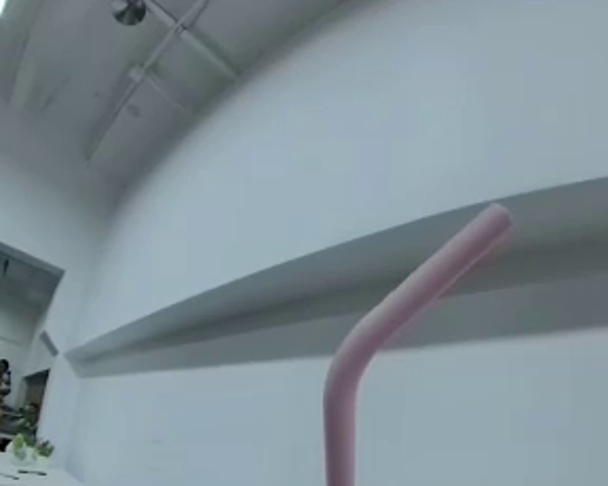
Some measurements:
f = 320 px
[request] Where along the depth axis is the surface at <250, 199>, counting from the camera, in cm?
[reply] 95.1 centimeters
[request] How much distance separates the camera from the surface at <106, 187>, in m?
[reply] 2.797 meters
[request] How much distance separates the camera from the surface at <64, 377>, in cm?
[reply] 200.9 centimeters
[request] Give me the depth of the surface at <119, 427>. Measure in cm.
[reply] 120.9 centimeters
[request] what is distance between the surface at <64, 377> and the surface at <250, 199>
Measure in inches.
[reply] 87.3 inches
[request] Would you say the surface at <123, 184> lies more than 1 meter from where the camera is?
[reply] Yes
